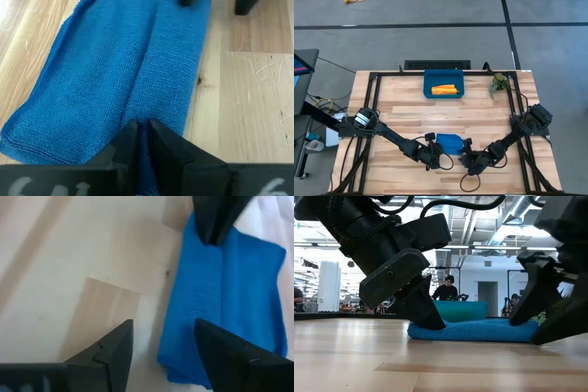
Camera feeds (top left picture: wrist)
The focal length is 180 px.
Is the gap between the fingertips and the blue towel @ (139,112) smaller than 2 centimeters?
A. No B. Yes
B
